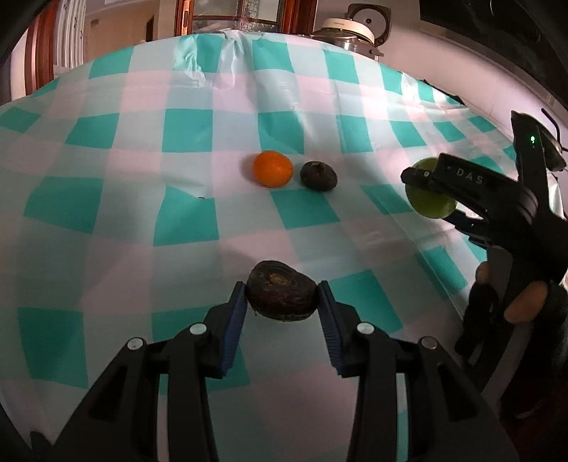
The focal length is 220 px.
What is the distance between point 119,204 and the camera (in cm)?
12.6

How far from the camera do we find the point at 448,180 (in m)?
0.120

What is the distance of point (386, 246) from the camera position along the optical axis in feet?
0.604

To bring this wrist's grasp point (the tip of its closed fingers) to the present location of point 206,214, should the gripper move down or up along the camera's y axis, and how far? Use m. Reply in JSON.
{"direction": "up", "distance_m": 0.052}

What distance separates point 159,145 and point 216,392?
22.3 cm

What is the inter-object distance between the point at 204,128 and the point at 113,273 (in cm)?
17.6

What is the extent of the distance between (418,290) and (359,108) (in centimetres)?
26.1

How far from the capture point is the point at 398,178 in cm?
27.7

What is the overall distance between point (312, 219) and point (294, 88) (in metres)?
0.172

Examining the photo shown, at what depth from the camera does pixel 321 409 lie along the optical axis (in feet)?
0.298

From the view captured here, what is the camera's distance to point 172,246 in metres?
0.156

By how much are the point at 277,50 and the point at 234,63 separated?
60 millimetres

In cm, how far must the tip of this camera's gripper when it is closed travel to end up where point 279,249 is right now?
4.5

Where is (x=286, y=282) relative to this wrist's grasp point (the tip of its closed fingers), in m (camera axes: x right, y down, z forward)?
(0.001, -0.010, -0.020)

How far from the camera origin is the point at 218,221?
0.182 m

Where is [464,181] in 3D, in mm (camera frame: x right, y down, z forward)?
(123, -36, 108)

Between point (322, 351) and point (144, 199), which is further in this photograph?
point (144, 199)

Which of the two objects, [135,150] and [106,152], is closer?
[106,152]

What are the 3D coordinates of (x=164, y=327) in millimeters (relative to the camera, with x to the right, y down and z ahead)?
(-74, 58, 112)

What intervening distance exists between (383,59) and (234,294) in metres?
1.236

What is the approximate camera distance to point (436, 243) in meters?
0.197

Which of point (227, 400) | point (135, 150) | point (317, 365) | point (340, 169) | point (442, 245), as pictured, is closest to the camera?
point (227, 400)

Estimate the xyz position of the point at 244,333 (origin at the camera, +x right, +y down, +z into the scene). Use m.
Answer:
(-0.024, 0.059, 0.120)

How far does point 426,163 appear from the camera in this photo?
176 millimetres

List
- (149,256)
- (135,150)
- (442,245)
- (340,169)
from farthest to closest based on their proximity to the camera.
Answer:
(340,169), (442,245), (135,150), (149,256)

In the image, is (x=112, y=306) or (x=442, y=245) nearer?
(x=112, y=306)

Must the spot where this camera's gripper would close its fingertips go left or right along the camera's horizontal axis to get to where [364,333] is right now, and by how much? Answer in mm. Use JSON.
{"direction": "right", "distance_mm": 29}
